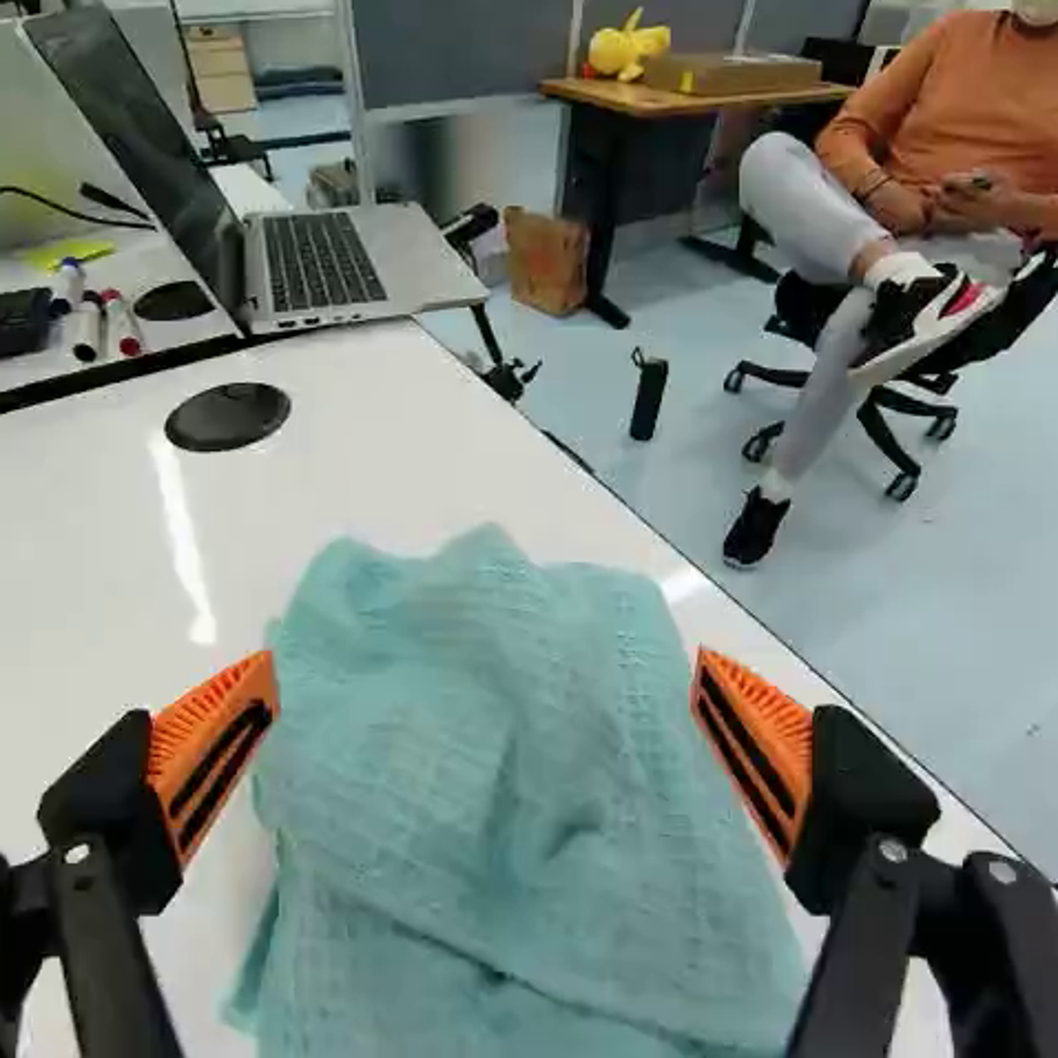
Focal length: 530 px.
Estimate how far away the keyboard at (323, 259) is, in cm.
54.6
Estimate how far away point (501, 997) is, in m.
0.154
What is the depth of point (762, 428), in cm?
171.7
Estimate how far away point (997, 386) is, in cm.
190.0
